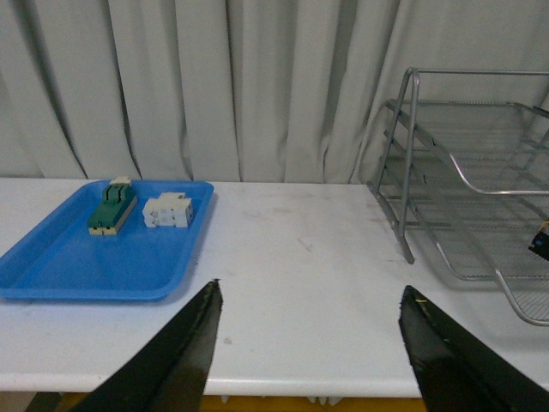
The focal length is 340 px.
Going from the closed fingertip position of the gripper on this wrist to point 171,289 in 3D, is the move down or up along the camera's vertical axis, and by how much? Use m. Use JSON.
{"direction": "down", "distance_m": 0.075}

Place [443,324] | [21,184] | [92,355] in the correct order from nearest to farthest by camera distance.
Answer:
[443,324] < [92,355] < [21,184]

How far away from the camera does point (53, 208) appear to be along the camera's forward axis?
0.647 metres

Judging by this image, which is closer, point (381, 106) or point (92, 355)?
point (92, 355)

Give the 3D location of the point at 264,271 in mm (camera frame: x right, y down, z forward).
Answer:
(-14, 89, 502)

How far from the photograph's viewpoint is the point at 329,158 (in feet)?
2.344

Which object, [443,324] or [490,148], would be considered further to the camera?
[490,148]

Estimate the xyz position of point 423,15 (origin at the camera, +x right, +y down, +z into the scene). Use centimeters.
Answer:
(24.7, -32.3, 56.1)

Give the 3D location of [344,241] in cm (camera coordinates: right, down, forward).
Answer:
(11.7, 5.1, 57.2)

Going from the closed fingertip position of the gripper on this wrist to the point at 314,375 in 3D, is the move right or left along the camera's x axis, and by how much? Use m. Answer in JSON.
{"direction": "right", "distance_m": 0.034}

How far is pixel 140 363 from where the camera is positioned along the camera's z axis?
67 mm

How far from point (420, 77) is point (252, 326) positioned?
50.9 cm

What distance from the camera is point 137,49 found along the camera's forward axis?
1.919 ft

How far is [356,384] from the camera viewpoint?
35.3 cm

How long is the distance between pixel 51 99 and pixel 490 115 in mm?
836

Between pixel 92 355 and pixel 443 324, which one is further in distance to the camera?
pixel 92 355

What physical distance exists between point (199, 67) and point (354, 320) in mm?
484

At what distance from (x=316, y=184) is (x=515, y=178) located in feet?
1.287

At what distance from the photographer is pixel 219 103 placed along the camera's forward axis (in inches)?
25.07

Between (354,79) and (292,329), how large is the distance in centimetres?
44.6

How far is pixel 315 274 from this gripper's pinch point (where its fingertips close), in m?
0.408

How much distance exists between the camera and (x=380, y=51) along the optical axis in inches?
23.20

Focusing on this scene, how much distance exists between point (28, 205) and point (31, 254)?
0.199m

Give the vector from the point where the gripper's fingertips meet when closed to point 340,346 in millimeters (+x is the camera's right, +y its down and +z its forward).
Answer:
(68, 134, 291)

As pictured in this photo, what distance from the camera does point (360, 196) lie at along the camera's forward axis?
2.331 ft

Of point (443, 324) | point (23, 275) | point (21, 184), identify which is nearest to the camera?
point (443, 324)

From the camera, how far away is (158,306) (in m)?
0.438
